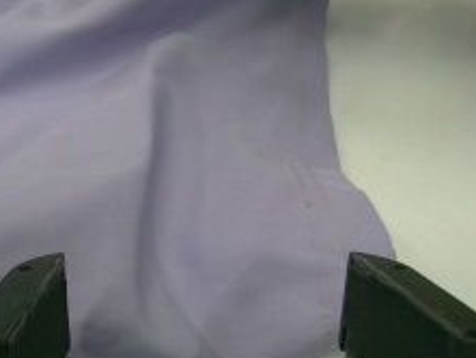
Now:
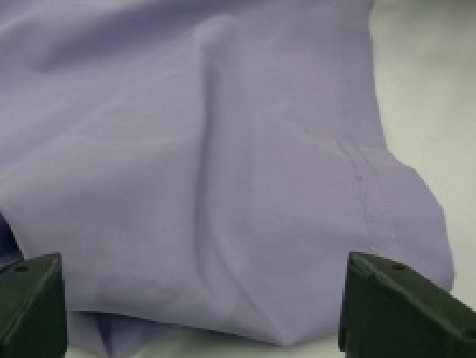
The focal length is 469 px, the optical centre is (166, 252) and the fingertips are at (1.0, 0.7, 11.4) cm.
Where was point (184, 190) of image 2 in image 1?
[127, 223]
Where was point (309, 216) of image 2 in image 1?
[258, 245]
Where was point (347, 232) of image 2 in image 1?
[296, 261]
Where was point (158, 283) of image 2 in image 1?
[97, 324]
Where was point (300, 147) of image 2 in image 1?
[251, 172]
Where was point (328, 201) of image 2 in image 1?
[277, 229]
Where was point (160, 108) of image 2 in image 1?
[107, 134]
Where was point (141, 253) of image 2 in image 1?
[78, 292]
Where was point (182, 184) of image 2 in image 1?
[125, 216]
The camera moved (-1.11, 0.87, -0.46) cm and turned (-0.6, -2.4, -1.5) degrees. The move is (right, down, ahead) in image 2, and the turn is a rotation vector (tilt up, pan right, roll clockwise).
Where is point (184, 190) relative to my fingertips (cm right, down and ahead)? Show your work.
Same point in image 1: (127, 223)
Lens distortion: small
With the camera's turn undone = (127, 223) rotated by (0.6, 2.4, 1.5) degrees = (148, 217)
Disparity in x = 148 - 184 = -36 px
Pixels from centre = 148 - 166 = -18 px
Depth = (focal length * move right - pixels from centre * move ahead) / disparity = (469 * (-1.11) - (-18) * (-0.46)) / (-36) = (-520.59 - 8.28) / (-36) = -528.87 / (-36) = 14.7 cm
Right of the camera = (x - centre x) * depth / focal length = (184 - 166) * 14.7 / 469 = 0.6 cm
Down from the camera = (y - centre y) * depth / focal length = (190 - 252) * 14.7 / 469 = -1.9 cm
From the fingertips = (right, down, depth) - fingertips = (0.6, -1.9, 14.7) - (1.0, 0.7, 11.4) = (-0.4, -2.6, 3.3) cm
If I closed now, would that point be between the fingertips? no
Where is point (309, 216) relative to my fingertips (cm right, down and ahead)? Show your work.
Same point in image 1: (258, 245)
Lens distortion: small
With the camera's turn undone = (258, 245) rotated by (0.6, 2.4, 1.5) degrees = (279, 243)
Disparity in x = 279 - 309 = -30 px
Pixels from centre = 279 - 166 = 113 px
Depth = (focal length * move right - pixels from centre * move ahead) / disparity = (469 * (-1.11) - 113 * (-0.46)) / (-30) = (-520.59 - (-51.98)) / (-30) = -468.61 / (-30) = 15.6 cm
Right of the camera = (x - centre x) * depth / focal length = (309 - 166) * 15.6 / 469 = 4.8 cm
Down from the camera = (y - centre y) * depth / focal length = (216 - 252) * 15.6 / 469 = -1.2 cm
From the fingertips = (right, down, depth) - fingertips = (4.8, -1.2, 15.6) - (1.0, 0.7, 11.4) = (3.8, -1.9, 4.2) cm
If I closed now, would that point be between the fingertips? no
